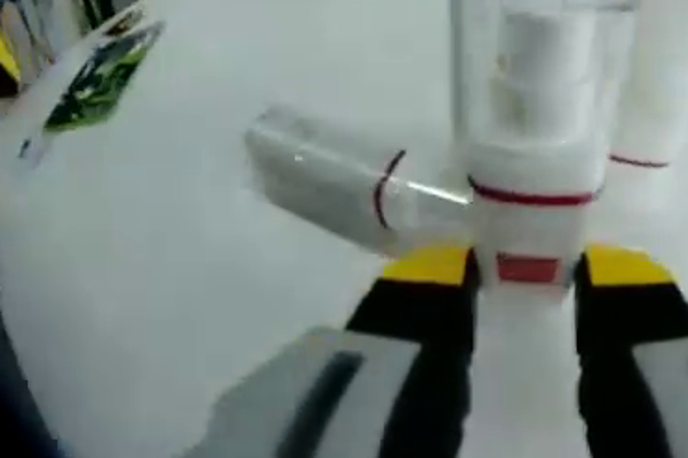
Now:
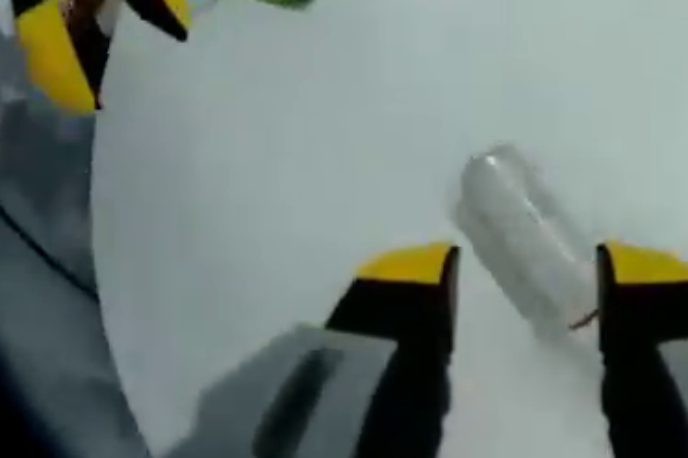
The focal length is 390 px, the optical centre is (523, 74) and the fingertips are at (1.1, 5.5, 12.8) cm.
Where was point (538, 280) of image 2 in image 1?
[327, 192]
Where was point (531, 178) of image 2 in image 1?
[293, 121]
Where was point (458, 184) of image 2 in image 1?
[247, 152]
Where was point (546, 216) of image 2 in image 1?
[311, 138]
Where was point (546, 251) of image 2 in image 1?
[320, 165]
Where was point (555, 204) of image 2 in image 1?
[317, 125]
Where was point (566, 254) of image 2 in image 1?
[332, 157]
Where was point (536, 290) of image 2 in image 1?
[332, 194]
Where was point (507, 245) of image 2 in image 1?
[292, 177]
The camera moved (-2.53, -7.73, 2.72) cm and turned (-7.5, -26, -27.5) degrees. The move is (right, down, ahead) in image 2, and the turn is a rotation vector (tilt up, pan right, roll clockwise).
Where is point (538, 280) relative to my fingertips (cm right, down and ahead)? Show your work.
In image 1: (327, 192)
Lens distortion: too large to triangulate
Depth by eye ≈ 13.8 cm
Right of the camera ≈ 0.6 cm
Down from the camera ≈ 8.2 cm
Offset = (right, down, depth) − fingertips = (0.6, 8.2, 13.8) − (1.1, 5.5, 12.8) = (-0.5, 2.7, 1.0) cm
Would the fingertips close on that exact spot? no
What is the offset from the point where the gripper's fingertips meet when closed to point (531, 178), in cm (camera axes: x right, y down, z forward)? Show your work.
In image 1: (293, 121)
Lens distortion: noticeable, but triangulation still works here
Corrected for the turn = (293, 121) rotated by (7.5, 26, 27.5) degrees = (501, 10)
Shift in y = 10 − 178 = -168 px
Pixels from centre = 10 − 74 = -64 px
Depth = (focal length × move down − pixels from centre × move ahead) / shift = (390 × (-7.73) − (-64) × 2.72) / (-168) = (-3014.7 − (-174.08)) / (-168) = -2840.62 / (-168) = 16.9 cm
Right of the camera ≈ 0.3 cm
Down from the camera ≈ 4.7 cm
Offset = (right, down, depth) − fingertips = (0.3, 4.7, 16.9) − (1.1, 5.5, 12.8) = (-0.8, -0.8, 4.1) cm
Would the fingertips close on that exact spot? no
